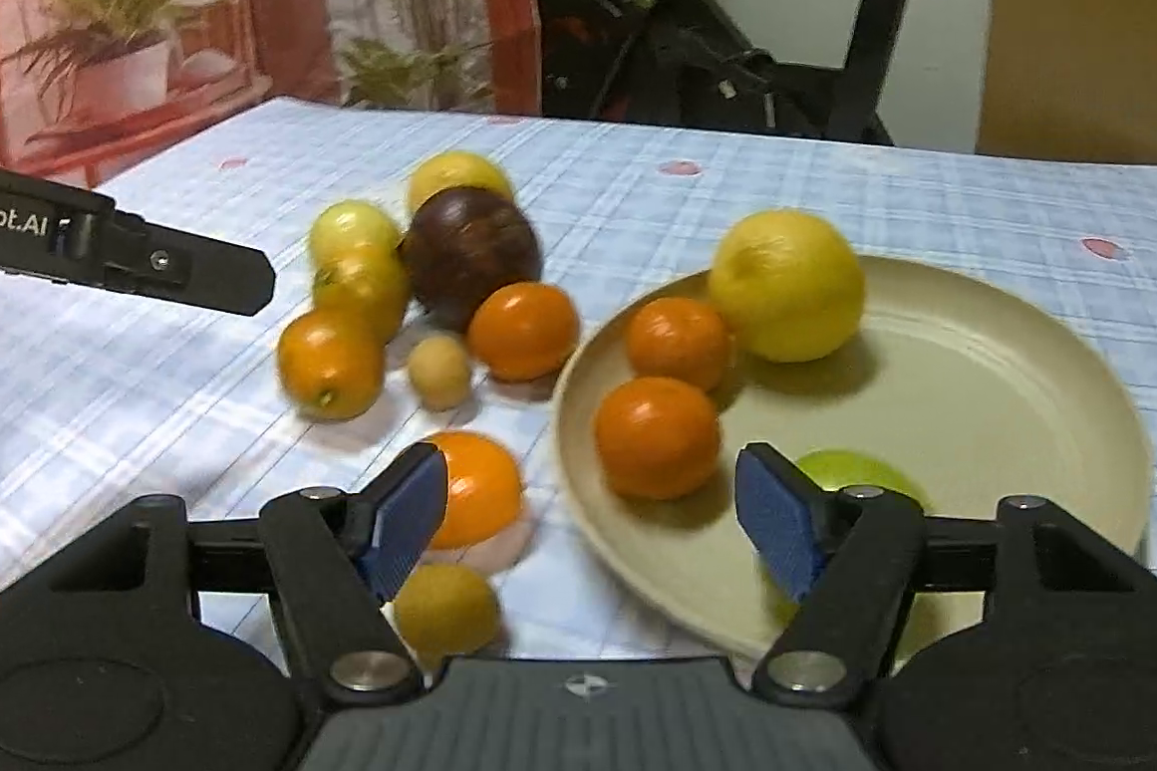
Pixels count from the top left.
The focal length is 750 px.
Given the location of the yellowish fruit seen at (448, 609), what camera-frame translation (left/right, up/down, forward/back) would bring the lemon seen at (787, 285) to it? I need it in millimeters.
Left 101 mm / down 80 mm / back 70 mm
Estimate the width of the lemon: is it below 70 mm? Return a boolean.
True
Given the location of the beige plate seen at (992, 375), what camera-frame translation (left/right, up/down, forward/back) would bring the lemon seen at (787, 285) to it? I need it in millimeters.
Right 87 mm / down 34 mm / forward 9 mm
